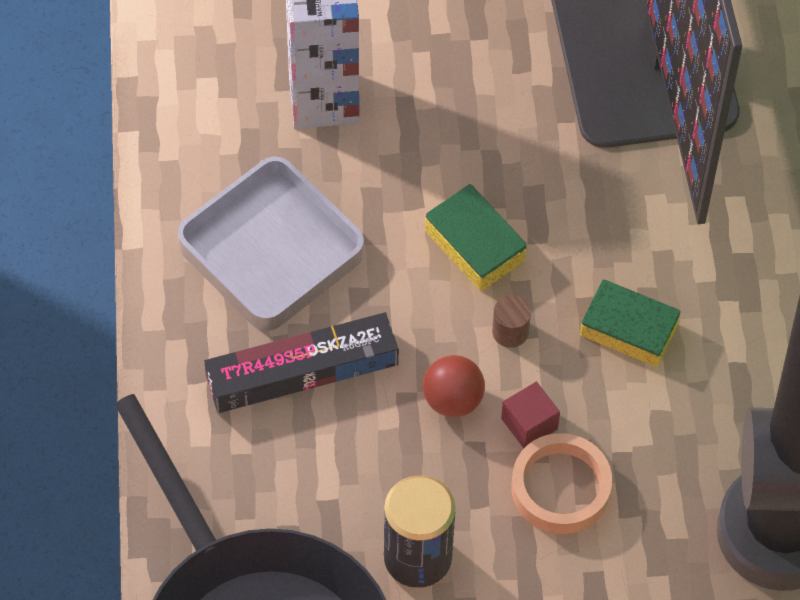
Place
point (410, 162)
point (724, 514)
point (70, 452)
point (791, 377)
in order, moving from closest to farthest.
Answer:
point (791, 377) → point (724, 514) → point (410, 162) → point (70, 452)

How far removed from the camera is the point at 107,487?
11.788 ft

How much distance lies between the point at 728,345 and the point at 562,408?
18.4 centimetres

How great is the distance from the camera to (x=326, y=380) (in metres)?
2.879

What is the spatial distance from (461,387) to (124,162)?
0.454 metres

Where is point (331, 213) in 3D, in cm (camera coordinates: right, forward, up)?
(-7.0, 296.1, 8.8)

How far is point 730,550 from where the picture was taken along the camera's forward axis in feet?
9.098

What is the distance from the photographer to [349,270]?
9.664 ft

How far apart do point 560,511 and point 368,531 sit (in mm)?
188

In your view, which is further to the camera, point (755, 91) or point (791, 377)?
point (755, 91)

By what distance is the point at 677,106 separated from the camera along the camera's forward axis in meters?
2.905

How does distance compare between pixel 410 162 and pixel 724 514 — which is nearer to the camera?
pixel 724 514

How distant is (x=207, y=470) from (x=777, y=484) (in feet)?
1.879

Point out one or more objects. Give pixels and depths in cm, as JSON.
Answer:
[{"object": "sponge", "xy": [630, 322], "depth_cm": 289.1}, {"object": "tray", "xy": [271, 243], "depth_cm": 296.0}]

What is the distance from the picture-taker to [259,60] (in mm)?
3070

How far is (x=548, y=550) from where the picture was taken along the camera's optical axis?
9.201 feet

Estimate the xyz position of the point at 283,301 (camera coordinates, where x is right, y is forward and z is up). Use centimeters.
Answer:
(-11.8, 292.8, -0.2)

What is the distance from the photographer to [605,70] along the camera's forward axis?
10.031 ft
